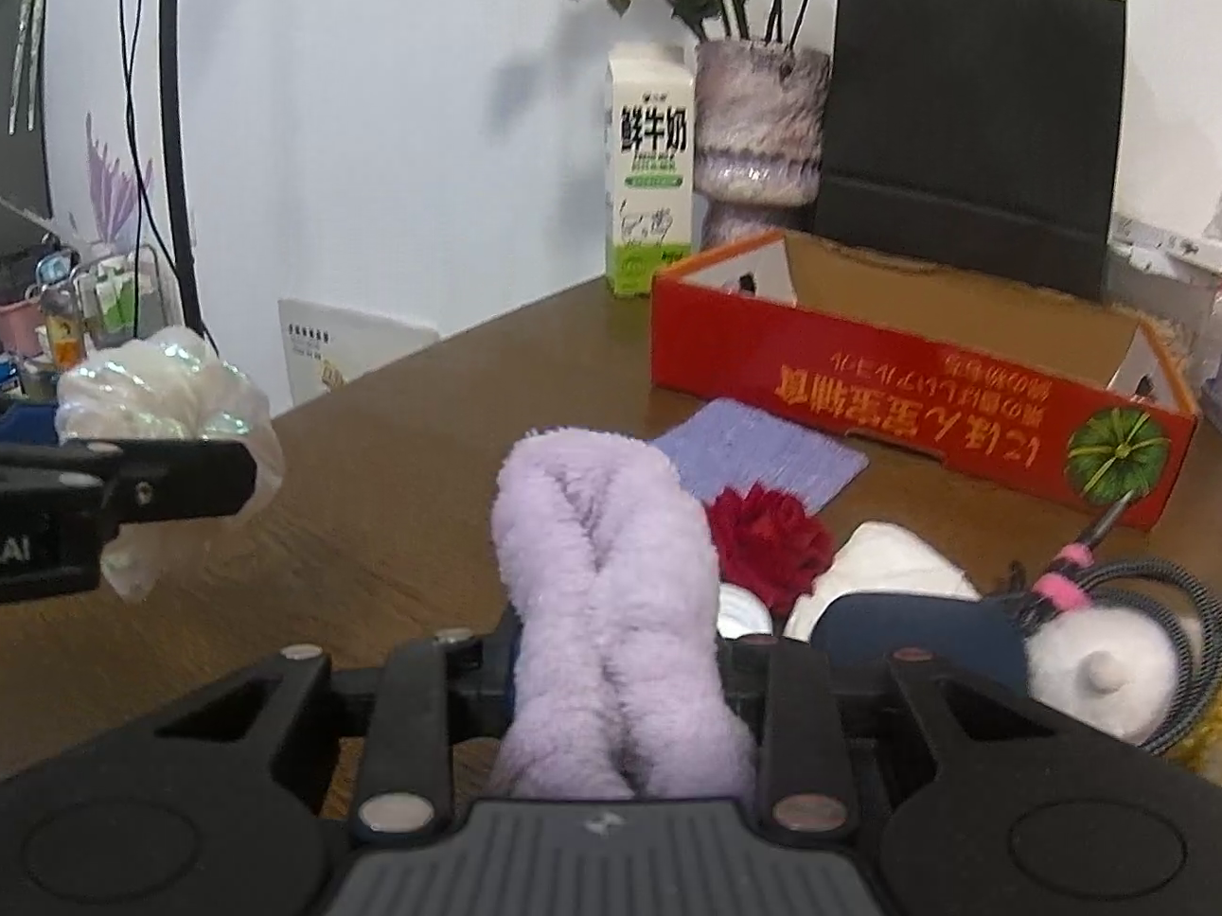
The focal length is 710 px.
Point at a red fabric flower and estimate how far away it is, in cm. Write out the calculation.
Pixel: (765, 544)
Edges: (713, 498), (813, 584)
Span in pixels = sqrt((813 - 713)^2 + (584 - 498)^2) = 132 px
Actual span: about 5.0 cm
Depth = focal length * actual span / span in pixels = 710 * 5.0 / 132 = 26.9 cm
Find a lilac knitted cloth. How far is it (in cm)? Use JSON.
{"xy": [755, 458], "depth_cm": 35.6}
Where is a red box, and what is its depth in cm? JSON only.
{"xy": [917, 372], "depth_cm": 34.8}
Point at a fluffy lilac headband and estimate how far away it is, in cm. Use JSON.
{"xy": [606, 590], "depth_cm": 10.4}
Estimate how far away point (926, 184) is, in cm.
51.6
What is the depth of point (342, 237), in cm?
107.0
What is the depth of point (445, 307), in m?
1.008
